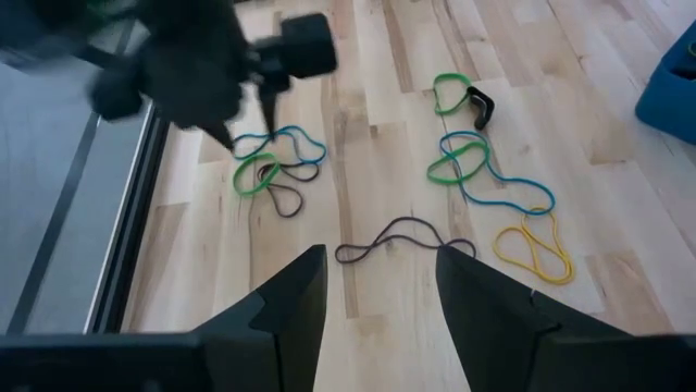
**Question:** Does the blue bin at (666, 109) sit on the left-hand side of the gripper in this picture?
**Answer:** No.

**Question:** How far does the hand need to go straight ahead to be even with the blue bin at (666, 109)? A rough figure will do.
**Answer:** About 10 inches.

